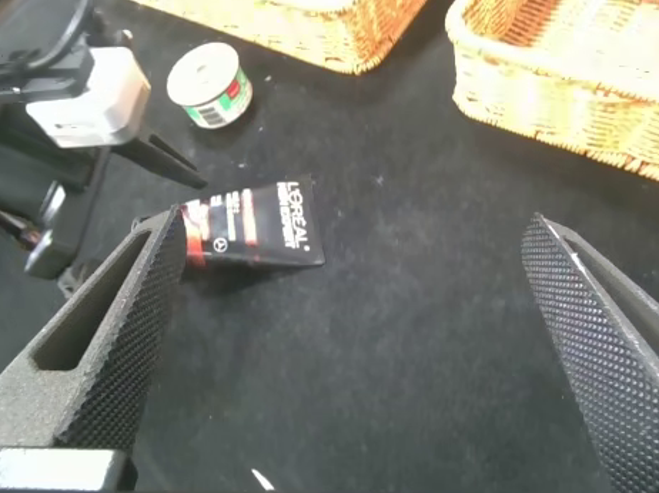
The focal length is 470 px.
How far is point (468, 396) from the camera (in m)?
0.259
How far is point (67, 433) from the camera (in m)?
0.074
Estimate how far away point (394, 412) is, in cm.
27.0
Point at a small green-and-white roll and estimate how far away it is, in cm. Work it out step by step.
Position in the image: (211, 86)
Edge pixels: (185, 112), (239, 58)
Span in the image = √((239 - 185)² + (112 - 58)²) = 76 px
Actual span ≈ 6.3 cm
Depth = focal length × actual span / span in the image = 470 × 6.3 / 76 = 39.0 cm
